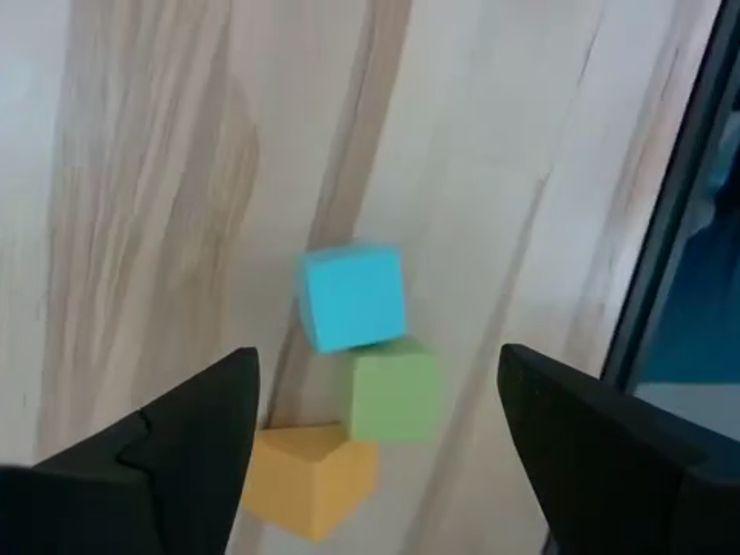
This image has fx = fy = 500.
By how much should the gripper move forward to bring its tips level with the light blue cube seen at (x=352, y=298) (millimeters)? 48 mm more.
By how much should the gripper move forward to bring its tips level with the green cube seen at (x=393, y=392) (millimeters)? 44 mm more.
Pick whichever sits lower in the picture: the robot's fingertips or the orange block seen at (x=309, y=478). The orange block seen at (x=309, y=478) is lower in the picture.
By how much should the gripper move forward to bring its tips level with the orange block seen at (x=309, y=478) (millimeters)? 38 mm more.
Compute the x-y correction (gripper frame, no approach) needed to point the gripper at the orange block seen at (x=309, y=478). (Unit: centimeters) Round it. To center the orange block seen at (x=309, y=478) on the tool axis, the gripper moves 2 cm left and 6 cm down.
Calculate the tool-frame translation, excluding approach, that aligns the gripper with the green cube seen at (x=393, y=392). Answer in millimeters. To line the gripper up with the green cube seen at (x=393, y=392) in its own frame, it should move 9 mm right and 33 mm down.
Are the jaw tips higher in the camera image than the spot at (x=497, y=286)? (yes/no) No.
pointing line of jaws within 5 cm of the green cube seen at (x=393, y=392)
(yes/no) Yes.
